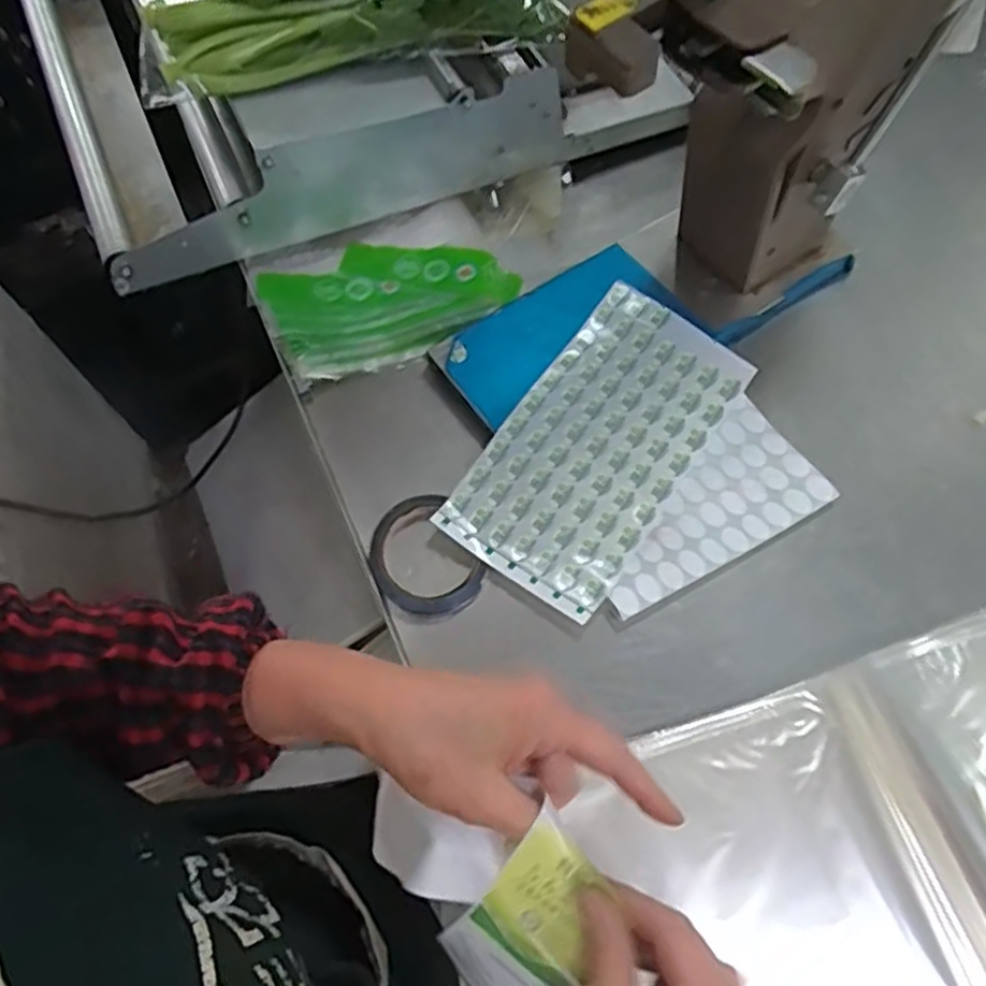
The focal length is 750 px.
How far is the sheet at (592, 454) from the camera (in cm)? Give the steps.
Opposite edges: (682, 316), (501, 576)
Actual size ≈ 25.1 cm
Apparent size = sqrt((682 - 501)^2 + (576 - 316)^2) = 317 px
Depth = focal length * actual size / apparent size = 750 * 25.1 / 317 = 59.4 cm
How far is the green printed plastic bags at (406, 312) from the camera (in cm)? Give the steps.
Opposite edges: (281, 352), (521, 278)
Actual size ≈ 21.9 cm
Apparent size = sqrt((521 - 281)^2 + (352 - 278)^2) = 251 px
Depth = focal length * actual size / apparent size = 750 * 21.9 / 251 = 65.4 cm
